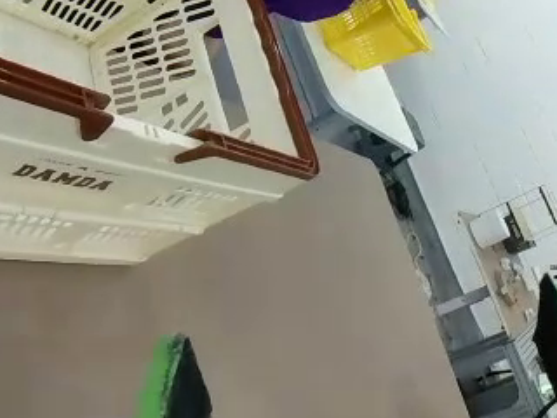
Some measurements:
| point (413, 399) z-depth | 97 cm |
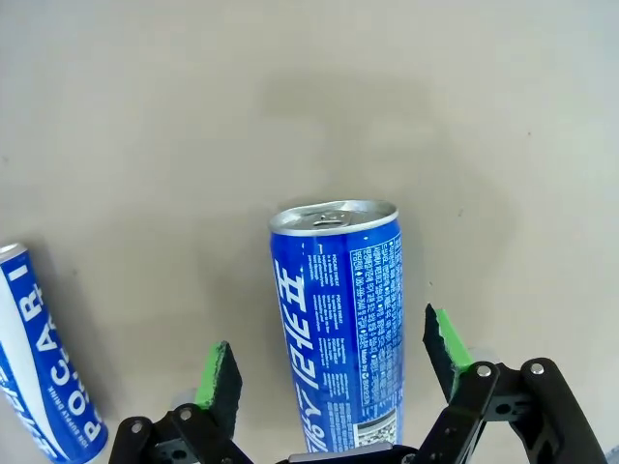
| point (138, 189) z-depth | 15 cm |
